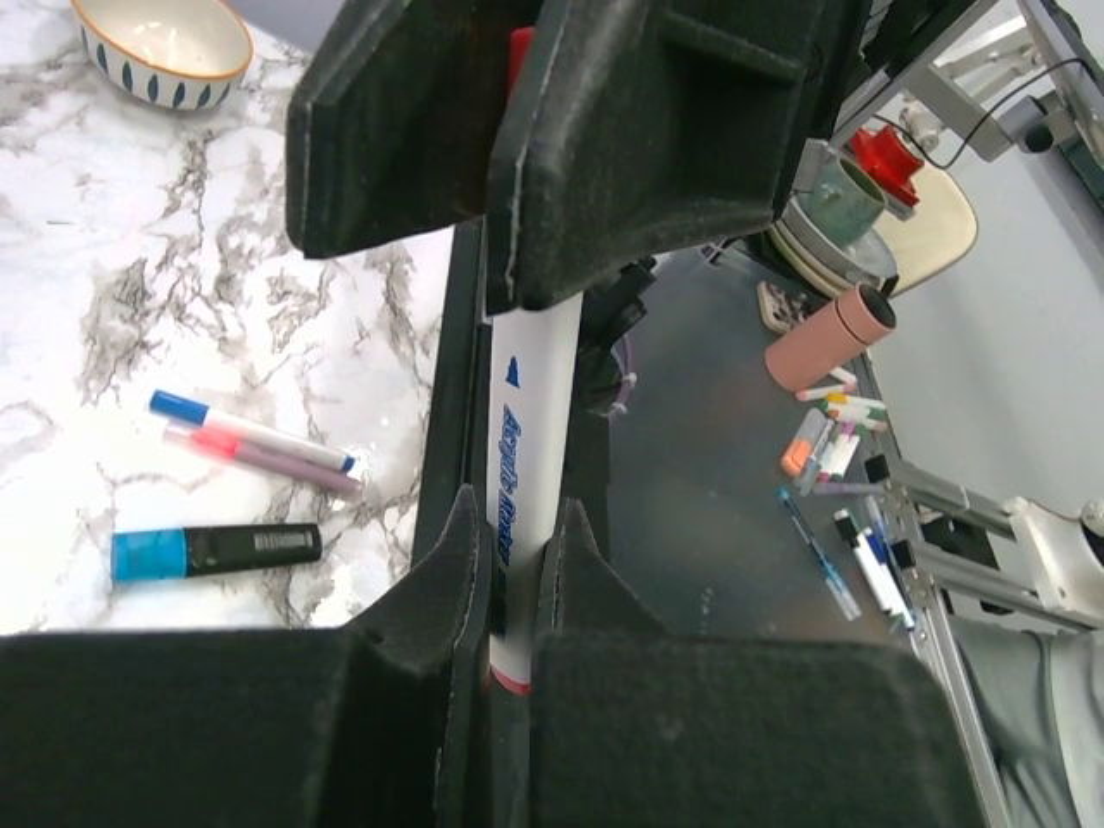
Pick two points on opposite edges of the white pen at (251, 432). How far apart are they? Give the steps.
Real size ≈ 12.0 cm
Opposite edges: (151, 399), (350, 465)
Apparent size = √((350 - 151)² + (465 - 399)²) = 210 px
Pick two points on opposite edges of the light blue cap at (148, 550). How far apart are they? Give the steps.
Real size ≈ 2.5 cm
Opposite edges: (147, 531), (150, 579)
Apparent size = √((150 - 147)² + (579 - 531)²) = 48 px
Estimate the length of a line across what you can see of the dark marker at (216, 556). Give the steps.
Real size ≈ 2.4 cm
Opposite edges: (214, 529), (218, 573)
Apparent size = √((218 - 214)² + (573 - 529)²) = 44 px
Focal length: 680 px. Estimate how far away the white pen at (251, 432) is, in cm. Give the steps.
Distance = focal length · real size / apparent size = 680 · 12.0 / 210 = 38.9 cm
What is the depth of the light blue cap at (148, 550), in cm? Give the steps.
Distance = focal length · real size / apparent size = 680 · 2.5 / 48 = 35.4 cm
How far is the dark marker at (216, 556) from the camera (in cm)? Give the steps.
Distance = focal length · real size / apparent size = 680 · 2.4 / 44 = 37.1 cm
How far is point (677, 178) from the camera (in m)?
0.112
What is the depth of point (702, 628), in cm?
54.5
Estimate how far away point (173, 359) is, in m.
0.416
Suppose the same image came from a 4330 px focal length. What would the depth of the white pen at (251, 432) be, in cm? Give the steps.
Distance = focal length · real size / apparent size = 4330 · 12.0 / 210 = 247.4 cm
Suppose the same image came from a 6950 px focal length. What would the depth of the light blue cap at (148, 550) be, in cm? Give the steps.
Distance = focal length · real size / apparent size = 6950 · 2.5 / 48 = 362.0 cm
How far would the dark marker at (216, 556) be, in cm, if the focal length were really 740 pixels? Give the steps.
Distance = focal length · real size / apparent size = 740 · 2.4 / 44 = 40.4 cm
